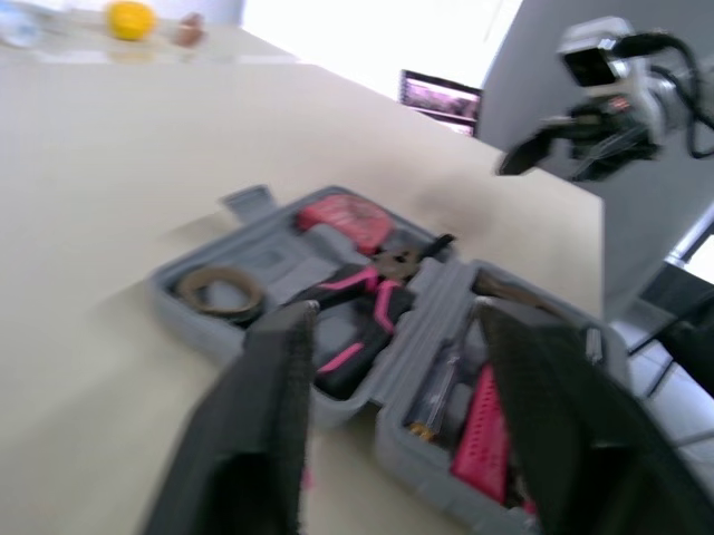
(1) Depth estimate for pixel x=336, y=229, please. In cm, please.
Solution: 29.0 cm
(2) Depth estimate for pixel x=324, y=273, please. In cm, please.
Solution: 25.3 cm
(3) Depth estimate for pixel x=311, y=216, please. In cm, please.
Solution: 29.1 cm
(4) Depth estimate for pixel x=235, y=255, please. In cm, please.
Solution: 23.4 cm
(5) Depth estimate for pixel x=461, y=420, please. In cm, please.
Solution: 19.4 cm
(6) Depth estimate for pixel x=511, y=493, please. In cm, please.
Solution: 16.8 cm
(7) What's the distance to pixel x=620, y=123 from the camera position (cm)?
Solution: 32.9 cm
